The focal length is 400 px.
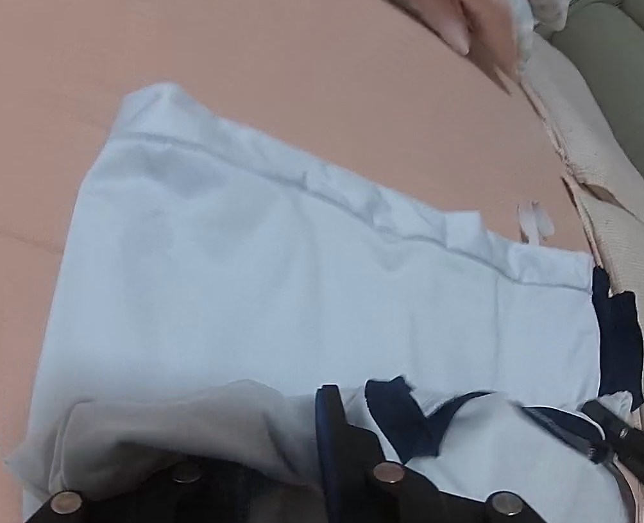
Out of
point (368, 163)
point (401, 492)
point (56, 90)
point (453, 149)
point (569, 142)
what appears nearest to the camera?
point (401, 492)

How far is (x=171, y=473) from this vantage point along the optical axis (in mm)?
71

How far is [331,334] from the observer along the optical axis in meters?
0.167

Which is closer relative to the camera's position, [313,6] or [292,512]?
[292,512]

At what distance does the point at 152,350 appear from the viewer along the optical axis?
0.125 m

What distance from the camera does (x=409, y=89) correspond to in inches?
12.61

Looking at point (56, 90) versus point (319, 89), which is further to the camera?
point (319, 89)

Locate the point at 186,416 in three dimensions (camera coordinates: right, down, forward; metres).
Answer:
(-0.033, 0.038, 0.089)

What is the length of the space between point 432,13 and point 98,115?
1.587 feet

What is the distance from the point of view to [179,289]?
0.140m

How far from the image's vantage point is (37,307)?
0.367 ft

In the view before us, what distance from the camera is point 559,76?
2.368ft

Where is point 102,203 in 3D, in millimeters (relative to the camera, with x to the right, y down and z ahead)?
(-84, -24, 136)

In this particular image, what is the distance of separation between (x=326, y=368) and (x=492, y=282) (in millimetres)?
142

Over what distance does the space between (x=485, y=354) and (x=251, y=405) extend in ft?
0.531

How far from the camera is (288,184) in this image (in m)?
0.188

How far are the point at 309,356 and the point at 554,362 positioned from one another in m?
0.198

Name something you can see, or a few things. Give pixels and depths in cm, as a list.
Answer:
- pale blue shirt [290, 292]: 16.5 cm
